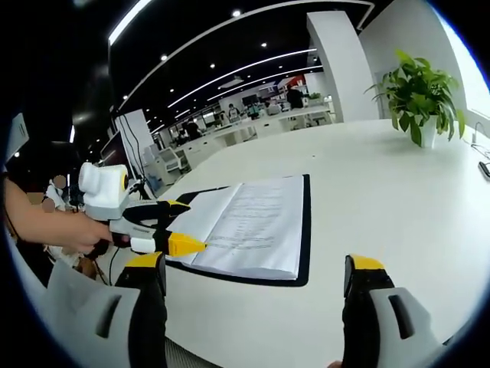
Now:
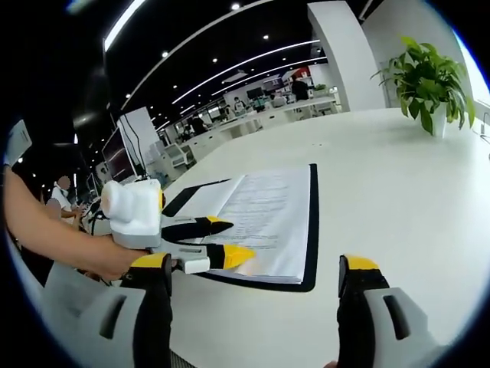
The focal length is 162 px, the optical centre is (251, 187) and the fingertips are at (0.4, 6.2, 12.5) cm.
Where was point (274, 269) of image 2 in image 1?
[270, 266]
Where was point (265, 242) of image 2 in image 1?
[262, 243]
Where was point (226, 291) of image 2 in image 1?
[223, 288]
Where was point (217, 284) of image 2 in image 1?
[215, 281]
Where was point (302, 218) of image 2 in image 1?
[295, 222]
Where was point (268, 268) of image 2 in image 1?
[264, 265]
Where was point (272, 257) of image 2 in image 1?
[268, 255]
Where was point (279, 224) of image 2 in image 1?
[275, 228]
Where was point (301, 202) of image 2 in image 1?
[295, 209]
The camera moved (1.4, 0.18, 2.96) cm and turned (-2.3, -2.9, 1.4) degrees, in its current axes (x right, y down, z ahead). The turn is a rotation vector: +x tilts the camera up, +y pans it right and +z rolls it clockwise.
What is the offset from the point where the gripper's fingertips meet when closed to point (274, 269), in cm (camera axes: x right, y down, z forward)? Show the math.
Match in image 1: (270, 266)
Lens distortion: small
Without the rotation = (270, 266) rotated by (2.3, 2.9, -1.4) degrees = (280, 258)
Parallax in y = 258 - 269 = -11 px
Pixels from centre = 258 - 187 = 71 px
Depth = (focal length * move down - pixels from centre * move ahead) / parallax = (162 * 0.18 - 71 * 2.96) / (-11) = (29.16 - 210.16) / (-11) = -181 / (-11) = 16.5 cm
Right of the camera ≈ 2.6 cm
Down from the camera ≈ 9.2 cm
From the fingertips = (right, down, depth) - fingertips = (2.6, 9.2, 16.5) - (0.4, 6.2, 12.5) = (2.2, 3.0, 4.0) cm
Between the fingers? no
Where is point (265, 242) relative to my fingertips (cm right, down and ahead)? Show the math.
Match in image 1: (262, 243)
Lens distortion: small
Without the rotation = (262, 243) rotated by (2.3, 2.9, -1.4) degrees = (271, 236)
Parallax in x = 271 - 265 = 6 px, too small to triangulate
Depth ≈ 21.9 cm
Right of the camera ≈ 1.9 cm
Down from the camera ≈ 7.8 cm
From the fingertips = (right, down, depth) - fingertips = (1.9, 7.8, 21.9) - (0.4, 6.2, 12.5) = (1.5, 1.6, 9.4) cm
Between the fingers? no
